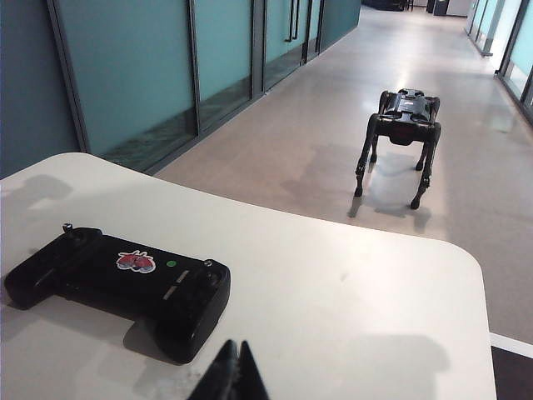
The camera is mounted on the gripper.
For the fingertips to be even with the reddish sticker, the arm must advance 26.2 centimetres.
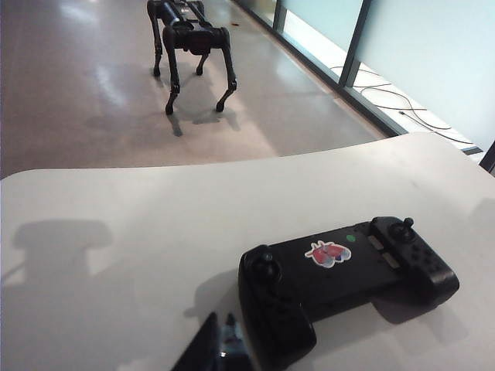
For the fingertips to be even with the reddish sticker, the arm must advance 22.8 centimetres.
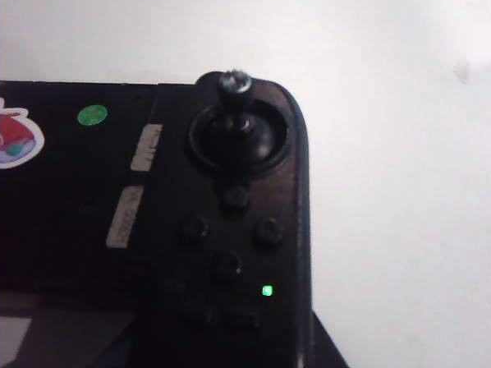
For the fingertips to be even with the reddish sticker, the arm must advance 5.0 centimetres.
